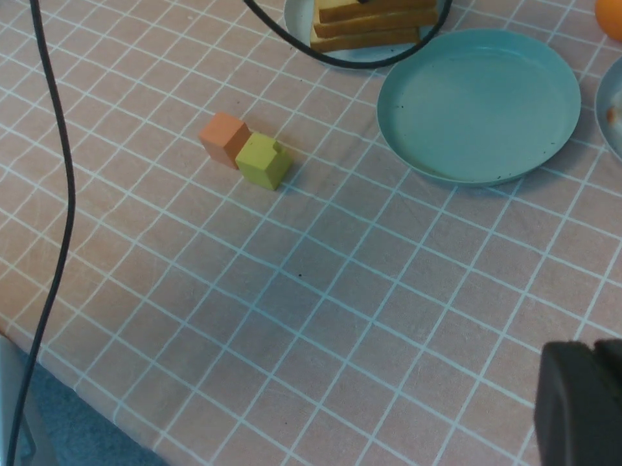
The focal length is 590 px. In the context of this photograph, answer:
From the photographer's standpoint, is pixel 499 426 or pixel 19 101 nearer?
pixel 499 426

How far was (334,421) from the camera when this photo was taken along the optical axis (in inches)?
17.61

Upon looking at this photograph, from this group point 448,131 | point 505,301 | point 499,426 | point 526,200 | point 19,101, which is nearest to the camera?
point 499,426

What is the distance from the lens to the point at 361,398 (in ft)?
1.482

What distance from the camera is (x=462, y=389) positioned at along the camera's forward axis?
0.437 meters

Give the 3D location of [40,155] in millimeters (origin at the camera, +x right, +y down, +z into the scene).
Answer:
(-294, -85, 669)

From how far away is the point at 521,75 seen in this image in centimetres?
57.2

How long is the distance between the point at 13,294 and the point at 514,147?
19.27 inches

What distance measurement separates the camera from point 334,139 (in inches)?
23.13

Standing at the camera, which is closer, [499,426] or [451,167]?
[499,426]

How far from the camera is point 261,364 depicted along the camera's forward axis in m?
0.485

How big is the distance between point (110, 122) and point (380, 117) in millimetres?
306

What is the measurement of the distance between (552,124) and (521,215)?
0.329 ft

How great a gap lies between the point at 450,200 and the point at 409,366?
158 mm

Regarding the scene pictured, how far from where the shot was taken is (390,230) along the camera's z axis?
0.520 meters

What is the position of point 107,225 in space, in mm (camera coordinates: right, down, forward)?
(-200, -7, 596)

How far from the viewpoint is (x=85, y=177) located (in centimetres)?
63.7

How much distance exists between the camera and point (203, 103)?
0.655m

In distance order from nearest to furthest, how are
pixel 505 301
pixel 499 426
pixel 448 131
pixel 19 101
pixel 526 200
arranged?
pixel 499 426
pixel 505 301
pixel 526 200
pixel 448 131
pixel 19 101

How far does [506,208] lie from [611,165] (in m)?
0.100

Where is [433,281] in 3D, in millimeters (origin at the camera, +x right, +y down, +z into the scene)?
(102, 41, 486)

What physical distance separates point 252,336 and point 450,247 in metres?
0.185
